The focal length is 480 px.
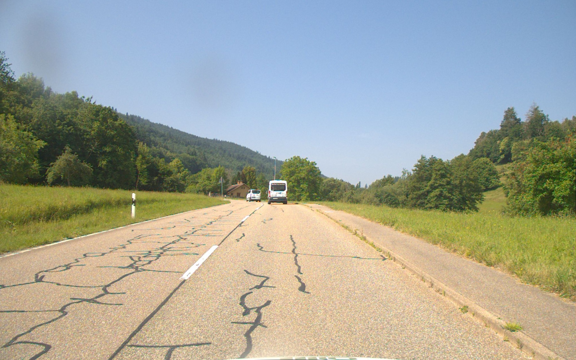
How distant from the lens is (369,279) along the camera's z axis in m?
7.67

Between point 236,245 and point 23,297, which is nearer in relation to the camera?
point 23,297

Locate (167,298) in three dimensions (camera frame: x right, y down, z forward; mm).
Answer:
(-1622, 1497, 6273)

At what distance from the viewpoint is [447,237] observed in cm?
1124

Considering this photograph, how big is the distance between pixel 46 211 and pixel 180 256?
312 inches

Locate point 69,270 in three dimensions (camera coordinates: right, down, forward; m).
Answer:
(-3.75, 1.49, 8.12)

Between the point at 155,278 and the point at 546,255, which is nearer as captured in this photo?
the point at 155,278

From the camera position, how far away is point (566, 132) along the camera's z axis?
36542 millimetres

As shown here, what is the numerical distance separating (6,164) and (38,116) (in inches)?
1728

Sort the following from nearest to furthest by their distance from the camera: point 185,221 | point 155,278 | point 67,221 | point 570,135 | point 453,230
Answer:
point 155,278, point 453,230, point 67,221, point 185,221, point 570,135

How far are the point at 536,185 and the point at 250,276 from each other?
25.9m

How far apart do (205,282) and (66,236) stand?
699 centimetres

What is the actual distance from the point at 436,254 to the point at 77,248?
7804 millimetres

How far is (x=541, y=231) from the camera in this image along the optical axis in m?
11.1

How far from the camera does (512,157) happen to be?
3718cm

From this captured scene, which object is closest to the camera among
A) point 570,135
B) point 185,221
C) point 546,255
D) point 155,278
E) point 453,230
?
point 155,278

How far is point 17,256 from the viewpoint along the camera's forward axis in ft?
30.9

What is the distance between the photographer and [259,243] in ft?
39.5

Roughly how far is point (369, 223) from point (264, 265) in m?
9.72

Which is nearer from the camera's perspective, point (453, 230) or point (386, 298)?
point (386, 298)

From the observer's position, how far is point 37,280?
721 centimetres

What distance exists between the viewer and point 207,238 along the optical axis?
12934 millimetres

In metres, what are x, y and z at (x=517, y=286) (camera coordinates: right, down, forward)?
(3.23, 1.49, 6.95)
